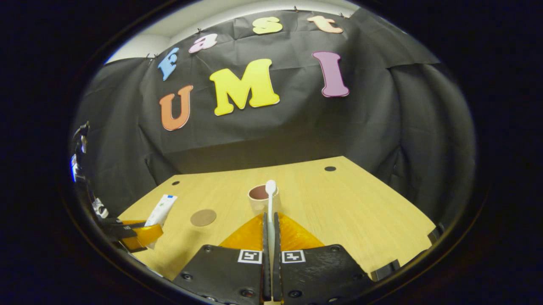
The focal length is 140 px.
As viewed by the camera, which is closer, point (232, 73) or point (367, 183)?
point (367, 183)

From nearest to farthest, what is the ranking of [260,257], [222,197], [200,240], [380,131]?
[260,257]
[200,240]
[222,197]
[380,131]

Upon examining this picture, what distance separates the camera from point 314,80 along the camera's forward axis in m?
0.543

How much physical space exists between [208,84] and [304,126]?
2.023ft

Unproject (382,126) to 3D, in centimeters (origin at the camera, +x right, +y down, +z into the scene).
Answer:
(62.3, -19.0, 55.9)

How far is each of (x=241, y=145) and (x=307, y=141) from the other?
13.72 inches

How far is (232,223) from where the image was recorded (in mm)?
329

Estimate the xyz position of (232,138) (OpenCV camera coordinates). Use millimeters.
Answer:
(-214, -110, 696)

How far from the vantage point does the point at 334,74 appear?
0.506 m

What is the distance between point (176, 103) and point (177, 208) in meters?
0.721

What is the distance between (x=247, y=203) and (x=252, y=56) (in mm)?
830

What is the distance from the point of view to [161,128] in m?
0.693

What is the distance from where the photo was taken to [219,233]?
28.7 centimetres

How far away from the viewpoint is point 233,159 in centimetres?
74.0

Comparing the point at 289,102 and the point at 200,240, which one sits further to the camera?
the point at 289,102

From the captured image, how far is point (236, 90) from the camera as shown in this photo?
0.623 m

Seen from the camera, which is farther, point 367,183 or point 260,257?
point 367,183

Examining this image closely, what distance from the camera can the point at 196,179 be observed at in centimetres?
67.7

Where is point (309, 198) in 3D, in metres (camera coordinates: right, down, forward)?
(0.119, 0.155, 0.405)

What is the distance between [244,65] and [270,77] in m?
0.184

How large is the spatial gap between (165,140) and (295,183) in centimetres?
88.7

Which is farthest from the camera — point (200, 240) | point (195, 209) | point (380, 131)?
point (380, 131)

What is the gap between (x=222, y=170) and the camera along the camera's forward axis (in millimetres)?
759
